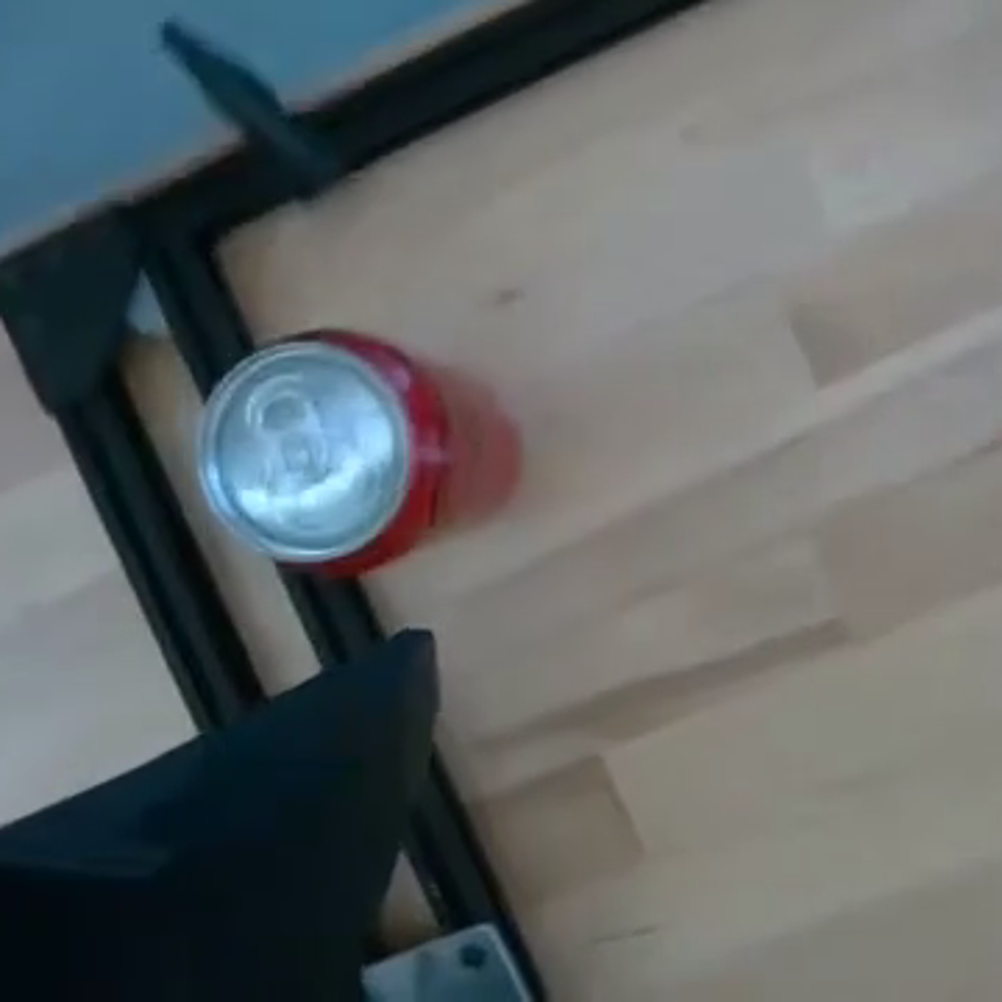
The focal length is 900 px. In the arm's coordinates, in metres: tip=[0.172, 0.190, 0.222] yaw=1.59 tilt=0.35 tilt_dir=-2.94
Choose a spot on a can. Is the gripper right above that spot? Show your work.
Can: at (357, 441)
Going straight down, the gripper lands at: (712, 556)
Error right in the picture: about -0.087 m
Error up in the picture: about 0.036 m
Picture right, in the arm's axes = (cos(yaw), sin(yaw)) = (cos(1.59), sin(1.59)) = (-0.019, 1.000)
Picture up, in the arm's axes = (-sin(yaw), cos(yaw)) = (-1.000, -0.019)
Move = error right * picture right + error up * picture up = -0.087 * (-0.019, 1.000) + 0.036 * (-1.000, -0.019) = (-0.034, -0.088) m
New position = tip + move = (0.172, 0.190) + (-0.034, -0.088) = (0.138, 0.102) m
Length of the move = sqrt((-0.034)^2 + (-0.088)^2) = 0.094 m
Lined up (within 0.02 m)? 0.094 >= 0.02, so no
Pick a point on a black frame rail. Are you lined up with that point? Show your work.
Black frame rail: at (65, 279)
Going straight down, the gripper lands at: (712, 556)
Error right in the picture: about -0.237 m
Error up in the picture: about 0.105 m
Picture right, in the arm's axes = (cos(yaw), sin(yaw)) = (cos(1.59), sin(1.59)) = (-0.019, 1.000)
Picture up, in the arm's axes = (-sin(yaw), cos(yaw)) = (-1.000, -0.019)
Move = error right * picture right + error up * picture up = -0.237 * (-0.019, 1.000) + 0.105 * (-1.000, -0.019) = (-0.100, -0.239) m
New position = tip + move = (0.172, 0.190) + (-0.100, -0.239) = (0.072, -0.049) m
Length of the move = sqrt((-0.100)^2 + (-0.239)^2) = 0.259 m
Lined up (within 0.02 m)? 0.259 >= 0.02, so no
